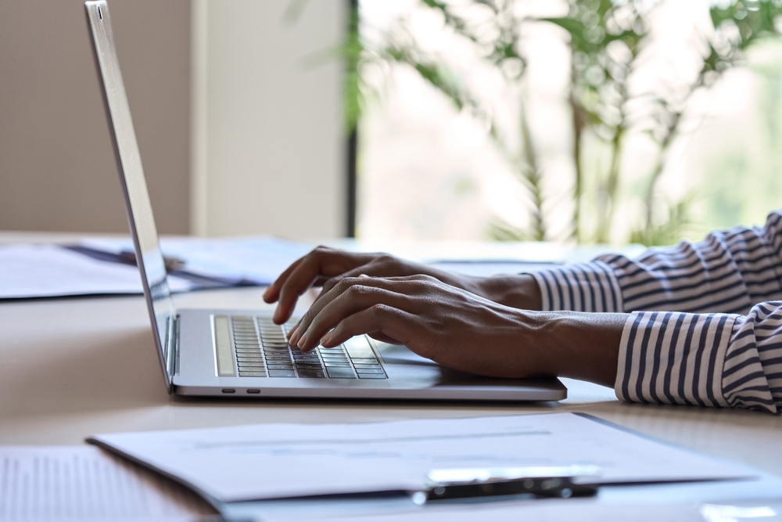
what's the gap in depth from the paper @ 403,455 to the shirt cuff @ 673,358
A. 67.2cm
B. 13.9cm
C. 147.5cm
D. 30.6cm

B

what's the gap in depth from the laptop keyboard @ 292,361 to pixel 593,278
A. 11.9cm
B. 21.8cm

B

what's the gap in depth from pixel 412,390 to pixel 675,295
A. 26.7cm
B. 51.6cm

A

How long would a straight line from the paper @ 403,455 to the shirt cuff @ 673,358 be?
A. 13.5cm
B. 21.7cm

B

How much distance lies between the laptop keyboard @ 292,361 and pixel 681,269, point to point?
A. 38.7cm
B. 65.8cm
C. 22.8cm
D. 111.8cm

A

